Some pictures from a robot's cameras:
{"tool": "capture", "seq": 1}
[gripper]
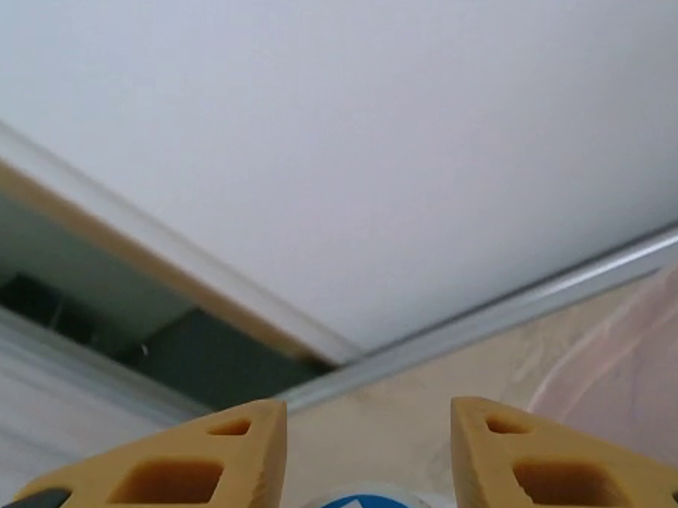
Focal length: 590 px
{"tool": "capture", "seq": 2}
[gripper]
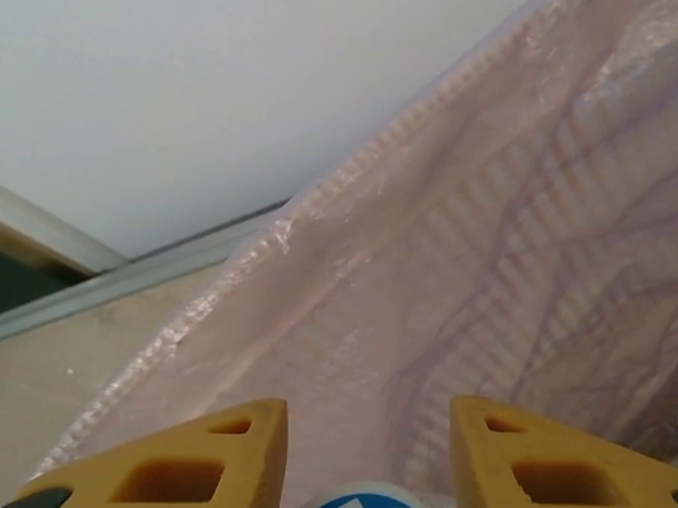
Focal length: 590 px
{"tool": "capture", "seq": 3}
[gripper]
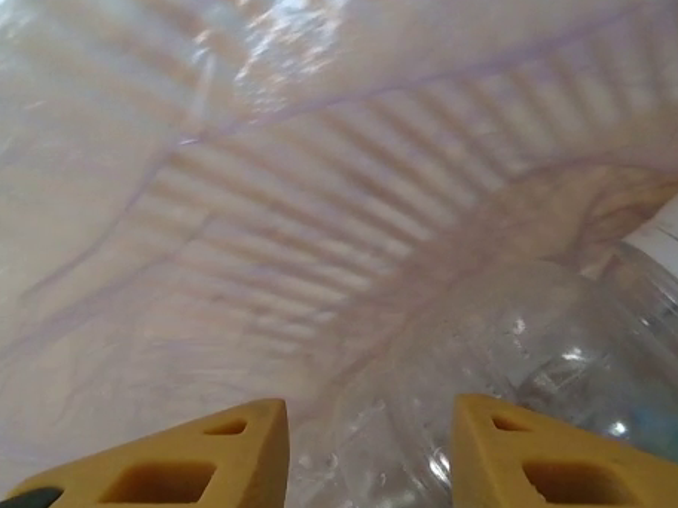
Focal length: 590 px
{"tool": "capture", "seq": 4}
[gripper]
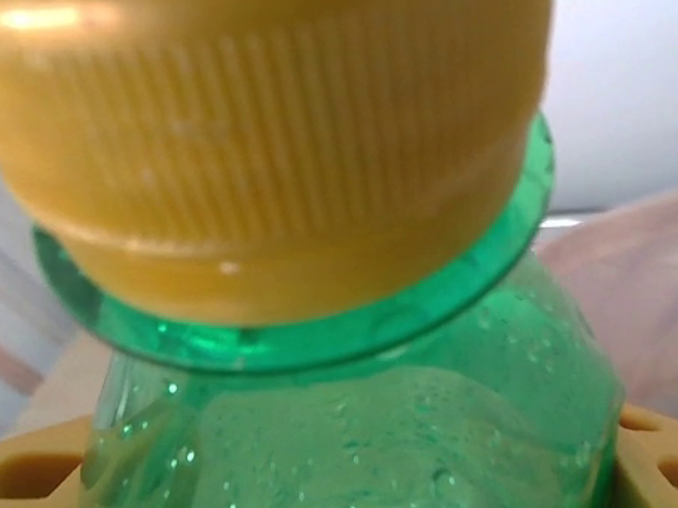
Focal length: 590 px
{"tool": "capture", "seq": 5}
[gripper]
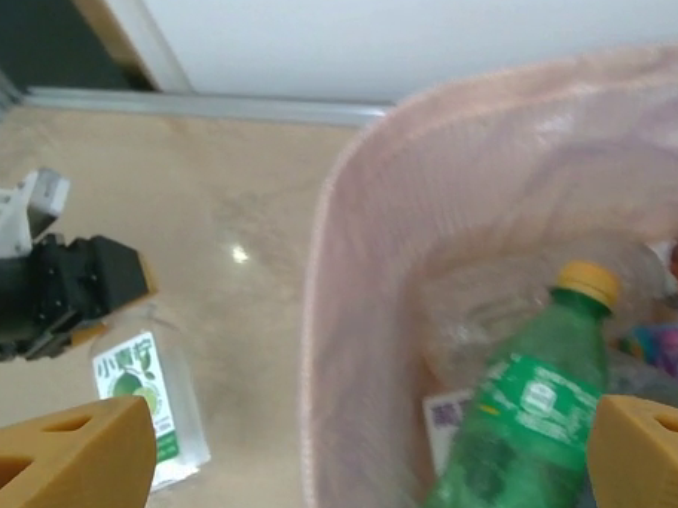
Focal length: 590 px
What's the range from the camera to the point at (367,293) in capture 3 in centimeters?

roughly 12 cm

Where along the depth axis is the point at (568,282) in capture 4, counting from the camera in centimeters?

roughly 26 cm

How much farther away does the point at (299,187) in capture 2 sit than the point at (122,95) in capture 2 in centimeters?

roughly 11 cm

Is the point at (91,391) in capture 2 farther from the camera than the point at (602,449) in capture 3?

yes

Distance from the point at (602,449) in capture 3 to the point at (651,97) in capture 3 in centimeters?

roughly 6 cm

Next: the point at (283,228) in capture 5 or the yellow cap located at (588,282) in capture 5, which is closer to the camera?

the yellow cap located at (588,282) in capture 5

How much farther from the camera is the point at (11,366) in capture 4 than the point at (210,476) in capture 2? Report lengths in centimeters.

83 cm

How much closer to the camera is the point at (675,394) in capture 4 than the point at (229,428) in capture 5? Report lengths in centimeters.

21 cm

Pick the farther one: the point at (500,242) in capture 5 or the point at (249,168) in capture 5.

the point at (249,168) in capture 5

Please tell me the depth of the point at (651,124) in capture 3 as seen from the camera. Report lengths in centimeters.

roughly 10 cm

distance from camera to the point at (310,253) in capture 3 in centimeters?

roughly 11 cm

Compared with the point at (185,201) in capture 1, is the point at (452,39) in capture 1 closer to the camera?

yes

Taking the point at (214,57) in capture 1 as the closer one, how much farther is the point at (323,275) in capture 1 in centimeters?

roughly 26 cm

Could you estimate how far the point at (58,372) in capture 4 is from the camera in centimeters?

roughly 87 cm

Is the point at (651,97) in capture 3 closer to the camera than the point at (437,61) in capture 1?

yes

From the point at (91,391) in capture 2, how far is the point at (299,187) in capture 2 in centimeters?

roughly 30 cm

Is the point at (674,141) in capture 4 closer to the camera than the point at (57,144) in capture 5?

yes

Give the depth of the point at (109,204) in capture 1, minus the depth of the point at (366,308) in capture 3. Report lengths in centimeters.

68 cm

